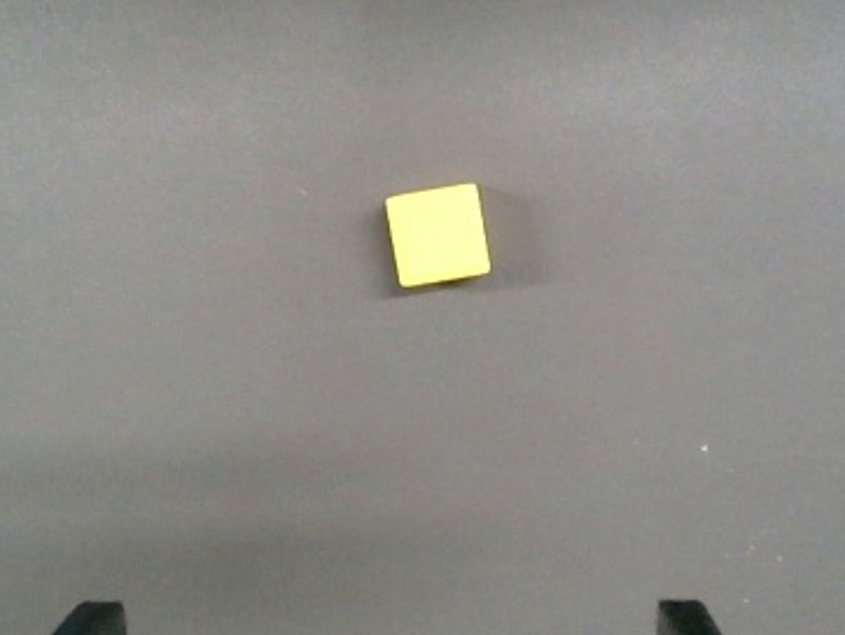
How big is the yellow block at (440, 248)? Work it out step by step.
Physical size ≈ 5.1 cm
Opposite edges: (430, 189), (446, 281)
Apparent size = √((446 − 430)² + (281 − 189)²) = 93 px
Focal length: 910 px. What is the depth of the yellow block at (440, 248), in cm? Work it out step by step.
Depth = focal length × physical size ÷ apparent size = 910 × 5.1 ÷ 93 = 49.9 cm
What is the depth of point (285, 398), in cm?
56.6
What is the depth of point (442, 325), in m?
0.556
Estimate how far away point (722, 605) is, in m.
0.576
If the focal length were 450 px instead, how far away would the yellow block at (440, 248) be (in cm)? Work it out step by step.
Depth = focal length × physical size ÷ apparent size = 450 × 5.1 ÷ 93 = 24.7 cm
